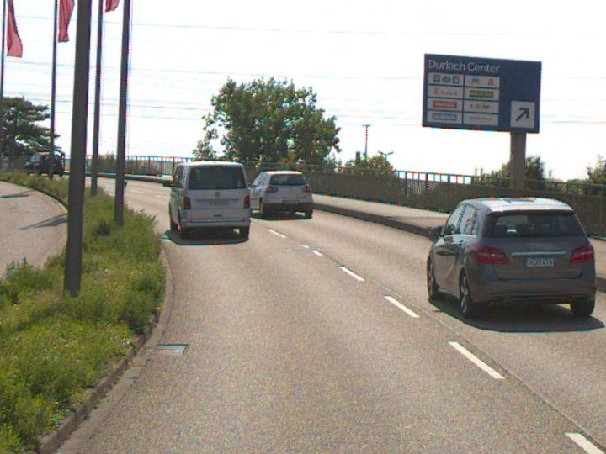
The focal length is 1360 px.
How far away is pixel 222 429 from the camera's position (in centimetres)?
976

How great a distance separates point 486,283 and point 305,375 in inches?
203

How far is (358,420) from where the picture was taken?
9.96 metres

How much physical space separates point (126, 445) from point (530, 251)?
9.07m

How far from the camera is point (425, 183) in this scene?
155 ft

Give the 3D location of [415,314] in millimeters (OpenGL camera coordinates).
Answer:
(1559, -1156, -18803)

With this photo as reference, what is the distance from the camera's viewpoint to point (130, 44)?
3268 centimetres

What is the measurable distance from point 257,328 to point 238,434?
24.4ft

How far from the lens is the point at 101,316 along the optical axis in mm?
14951

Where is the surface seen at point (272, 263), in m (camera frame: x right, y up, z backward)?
(-0.65, -0.73, -28.71)

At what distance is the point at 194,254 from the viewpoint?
31.4 metres

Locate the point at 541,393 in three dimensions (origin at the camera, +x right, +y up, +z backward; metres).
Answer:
(2.03, -1.36, -11.49)

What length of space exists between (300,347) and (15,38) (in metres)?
66.4

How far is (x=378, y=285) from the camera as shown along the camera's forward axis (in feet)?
76.8

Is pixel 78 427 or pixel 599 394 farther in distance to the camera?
pixel 599 394

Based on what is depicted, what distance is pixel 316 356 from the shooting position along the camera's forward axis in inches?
555

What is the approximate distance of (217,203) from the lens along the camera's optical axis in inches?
1386

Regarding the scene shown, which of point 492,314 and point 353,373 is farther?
point 492,314

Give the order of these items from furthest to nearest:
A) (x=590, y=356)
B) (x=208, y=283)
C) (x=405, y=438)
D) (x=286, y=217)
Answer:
(x=286, y=217) → (x=208, y=283) → (x=590, y=356) → (x=405, y=438)

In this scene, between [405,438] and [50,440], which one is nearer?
[50,440]

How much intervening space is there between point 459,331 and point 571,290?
1598 millimetres

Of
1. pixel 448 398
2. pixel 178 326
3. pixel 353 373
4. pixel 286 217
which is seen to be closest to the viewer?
pixel 448 398

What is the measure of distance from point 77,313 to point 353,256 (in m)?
15.9
